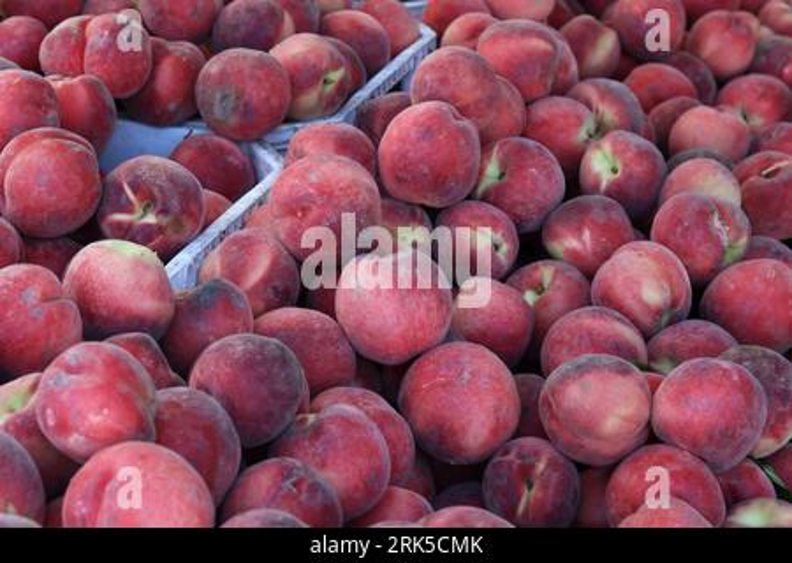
From the lens, the red peach at (146, 495) is about 30.5 inches away.
From the lens, point (451, 482) is about 40.5 inches away.
From the lens, point (588, 463) is about 38.2 inches away.
From the lens, point (382, 317) is about 39.5 inches away.
From the lens, point (229, 453) is about 33.5 inches away.
